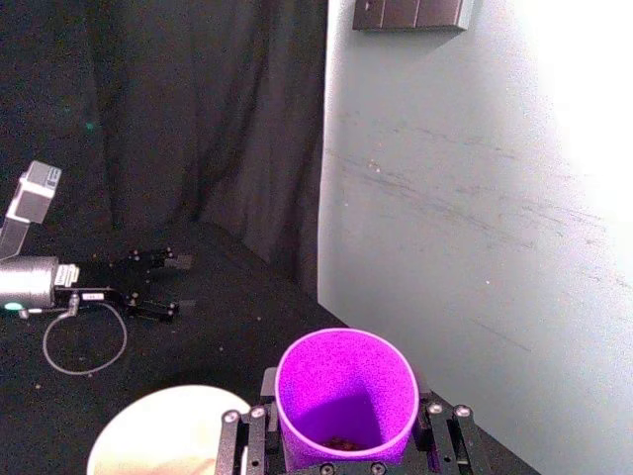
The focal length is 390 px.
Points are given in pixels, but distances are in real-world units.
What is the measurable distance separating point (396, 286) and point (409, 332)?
0.112 metres

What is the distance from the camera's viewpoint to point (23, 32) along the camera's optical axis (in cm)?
66.0

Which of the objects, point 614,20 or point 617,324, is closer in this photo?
point 614,20

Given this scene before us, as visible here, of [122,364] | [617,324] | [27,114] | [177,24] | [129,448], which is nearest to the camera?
[129,448]

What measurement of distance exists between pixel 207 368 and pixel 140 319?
150 mm

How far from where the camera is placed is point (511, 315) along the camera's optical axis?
720 millimetres

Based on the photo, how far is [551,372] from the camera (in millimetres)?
682

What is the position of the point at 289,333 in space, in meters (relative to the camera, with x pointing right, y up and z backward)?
(-0.040, -0.146, -0.593)

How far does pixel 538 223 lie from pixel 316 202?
1.639 feet

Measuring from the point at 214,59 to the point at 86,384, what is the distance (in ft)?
2.246

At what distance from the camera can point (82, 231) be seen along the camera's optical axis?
83.4 centimetres

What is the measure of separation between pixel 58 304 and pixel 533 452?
0.839m

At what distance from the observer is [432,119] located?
0.783 metres

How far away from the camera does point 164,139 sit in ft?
2.806

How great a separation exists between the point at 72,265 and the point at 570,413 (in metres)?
0.805

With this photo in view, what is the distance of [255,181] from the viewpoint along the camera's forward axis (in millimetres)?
1026

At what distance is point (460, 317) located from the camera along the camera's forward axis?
807 mm

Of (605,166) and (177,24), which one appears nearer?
(605,166)

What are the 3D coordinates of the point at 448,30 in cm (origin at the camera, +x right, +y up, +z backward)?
(25.0, 39.2, -72.9)

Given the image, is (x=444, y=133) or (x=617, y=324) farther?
(x=444, y=133)

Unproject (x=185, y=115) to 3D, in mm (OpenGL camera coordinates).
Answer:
(-289, 272, -858)

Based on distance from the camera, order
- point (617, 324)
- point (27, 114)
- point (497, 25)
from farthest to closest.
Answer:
point (27, 114) → point (497, 25) → point (617, 324)

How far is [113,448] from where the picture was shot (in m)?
0.317
